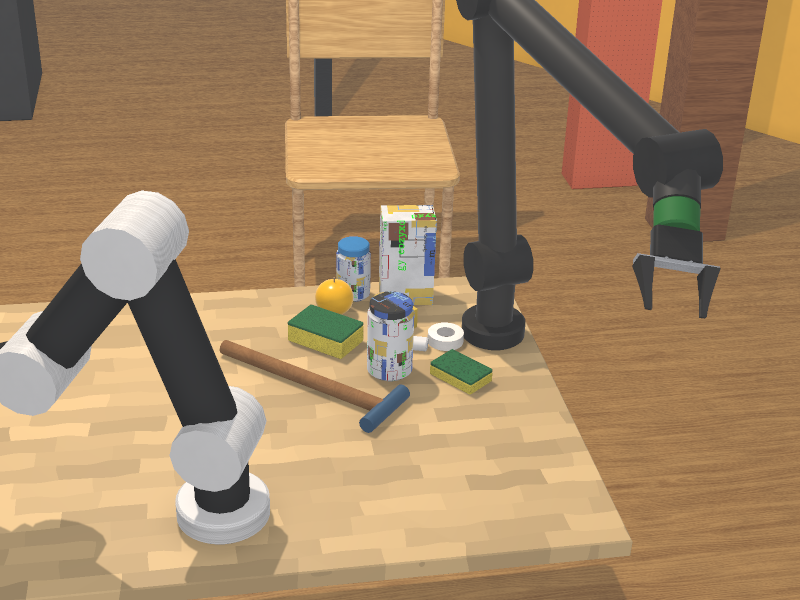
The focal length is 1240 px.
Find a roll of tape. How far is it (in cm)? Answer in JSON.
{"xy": [448, 341], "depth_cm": 214.3}
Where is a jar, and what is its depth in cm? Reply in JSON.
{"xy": [390, 336], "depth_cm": 201.5}
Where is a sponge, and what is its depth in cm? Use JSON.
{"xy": [325, 331], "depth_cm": 212.3}
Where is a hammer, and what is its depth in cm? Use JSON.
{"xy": [323, 384], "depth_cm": 201.7}
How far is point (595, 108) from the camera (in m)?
1.800
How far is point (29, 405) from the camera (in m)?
1.648
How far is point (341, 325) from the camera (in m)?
2.141
